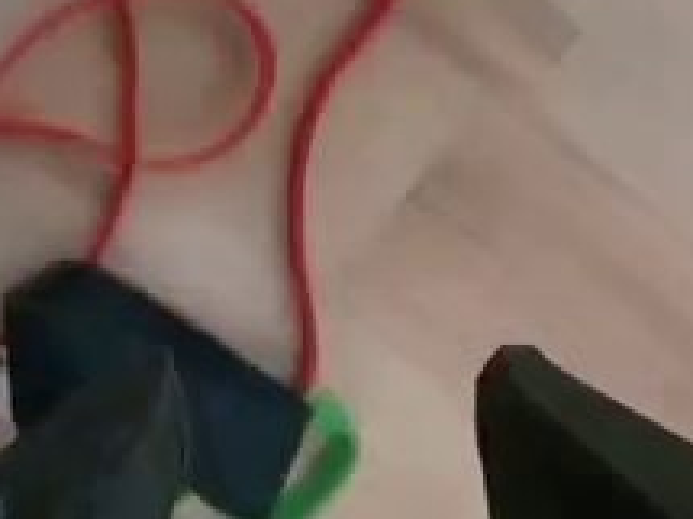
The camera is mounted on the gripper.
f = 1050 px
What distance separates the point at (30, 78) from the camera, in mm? 141 millimeters
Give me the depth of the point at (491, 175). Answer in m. 0.162 meters
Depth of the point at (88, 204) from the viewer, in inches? 5.9 inches
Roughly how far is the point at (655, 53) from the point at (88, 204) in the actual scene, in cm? 8.7 centimeters
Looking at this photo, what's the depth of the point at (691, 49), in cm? 16.2 centimeters
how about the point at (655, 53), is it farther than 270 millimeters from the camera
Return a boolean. false
